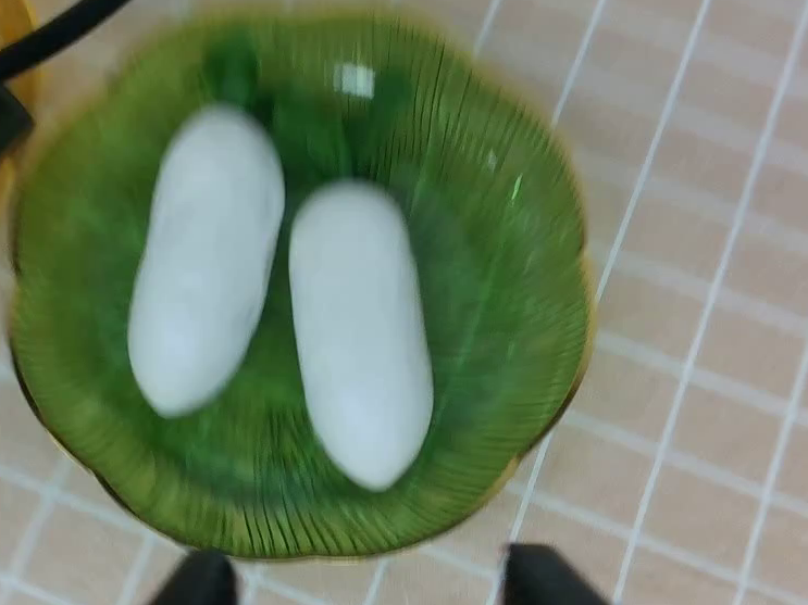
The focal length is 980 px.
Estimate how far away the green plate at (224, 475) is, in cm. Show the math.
True size ≈ 24.5 cm
Edges: (17, 292), (588, 279)
Size in pixels = √((588 − 17)² + (292 − 279)²) = 571 px
Distance from the camera = focal length × true size / size in pixels = 980 × 24.5 / 571 = 42.0 cm
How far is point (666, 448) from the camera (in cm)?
43.8
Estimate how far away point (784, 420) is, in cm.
44.2
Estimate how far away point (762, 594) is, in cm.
42.2
